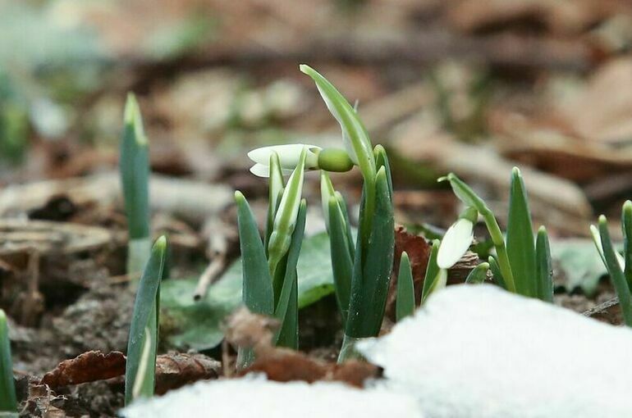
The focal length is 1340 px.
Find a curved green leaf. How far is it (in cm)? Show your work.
Position in the image: (144, 328)
Endpoints: (135, 398), (159, 238)
Size in pixels = √((159 - 135)² + (398 - 238)²) = 162 px
True size ≈ 3.7 cm
Distance from the camera = focal length × true size / size in pixels = 1340 × 3.7 / 162 = 30.6 cm
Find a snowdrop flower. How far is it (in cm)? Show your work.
Position in the image: (294, 156)
Endpoints: (249, 158), (350, 159)
Size in pixels = √((350 - 249)² + (159 - 158)²) = 101 px
True size ≈ 2.4 cm
Distance from the camera = focal length × true size / size in pixels = 1340 × 2.4 / 101 = 31.8 cm
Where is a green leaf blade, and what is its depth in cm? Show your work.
Position in the image: (372, 267)
Endpoints: (362, 336), (383, 167)
Size in pixels = √((383 - 362)² + (336 - 167)²) = 170 px
True size ≈ 4.0 cm
Distance from the camera = focal length × true size / size in pixels = 1340 × 4.0 / 170 = 31.5 cm
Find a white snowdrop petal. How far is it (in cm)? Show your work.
Position in the image: (283, 154)
Endpoints: (248, 156), (319, 148)
Size in pixels = √((319 - 248)² + (156 - 148)²) = 71 px
True size ≈ 1.7 cm
Distance from the camera = focal length × true size / size in pixels = 1340 × 1.7 / 71 = 32.1 cm
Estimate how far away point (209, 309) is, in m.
0.41
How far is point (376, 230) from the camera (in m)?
0.31
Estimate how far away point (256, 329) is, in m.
0.28
